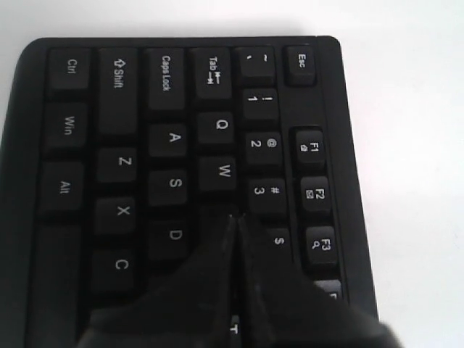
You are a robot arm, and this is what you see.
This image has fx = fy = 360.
In the end effector's frame, what displacement reaches the keyboard located at (173, 137), in m? Return JSON. Positive means left and up and forward.
Answer: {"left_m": 0.024, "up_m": 0.033, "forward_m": 0.034}
